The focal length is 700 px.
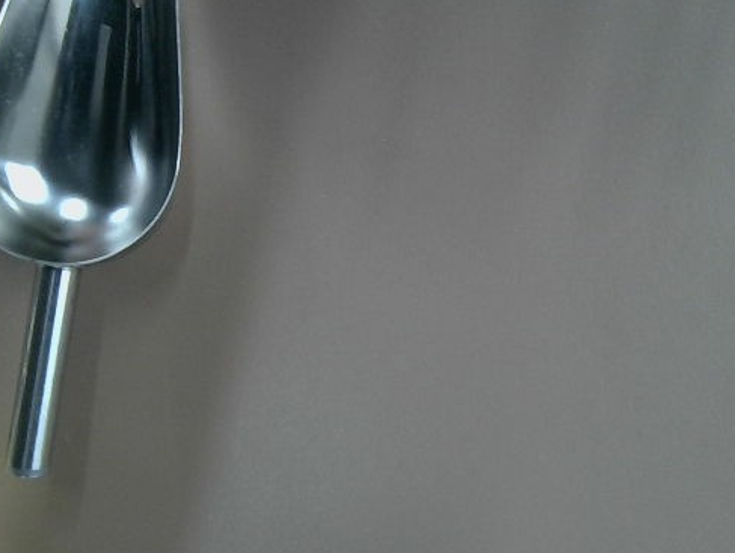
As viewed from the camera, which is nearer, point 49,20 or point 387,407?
point 49,20

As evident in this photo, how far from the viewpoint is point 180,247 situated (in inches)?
13.54

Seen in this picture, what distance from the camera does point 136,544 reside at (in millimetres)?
368

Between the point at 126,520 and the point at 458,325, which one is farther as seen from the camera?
the point at 126,520

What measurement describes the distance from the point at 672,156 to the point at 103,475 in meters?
0.325

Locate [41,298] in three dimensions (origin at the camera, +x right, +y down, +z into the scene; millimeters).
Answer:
(-141, 9, 302)

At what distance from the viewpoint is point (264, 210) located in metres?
0.340

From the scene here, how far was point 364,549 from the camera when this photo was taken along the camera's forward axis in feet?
1.193

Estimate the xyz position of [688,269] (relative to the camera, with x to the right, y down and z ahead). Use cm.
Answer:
(15.5, -0.3, 33.5)

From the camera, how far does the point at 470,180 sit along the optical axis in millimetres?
333

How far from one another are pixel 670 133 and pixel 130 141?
0.817 feet

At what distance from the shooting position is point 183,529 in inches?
14.41

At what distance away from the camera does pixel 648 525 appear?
1.166ft

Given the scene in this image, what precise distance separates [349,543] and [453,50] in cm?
25.2

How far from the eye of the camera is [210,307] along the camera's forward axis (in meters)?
0.348

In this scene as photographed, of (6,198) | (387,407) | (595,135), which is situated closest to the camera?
(6,198)

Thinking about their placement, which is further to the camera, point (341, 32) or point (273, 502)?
point (273, 502)

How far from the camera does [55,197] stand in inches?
12.38

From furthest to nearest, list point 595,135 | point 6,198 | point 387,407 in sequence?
point 387,407, point 595,135, point 6,198

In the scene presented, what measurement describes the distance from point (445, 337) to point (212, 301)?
0.386ft

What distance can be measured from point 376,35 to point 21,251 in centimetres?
18.4

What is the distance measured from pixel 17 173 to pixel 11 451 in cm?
12.1

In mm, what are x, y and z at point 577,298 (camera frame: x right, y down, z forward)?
(102, 11, 340)
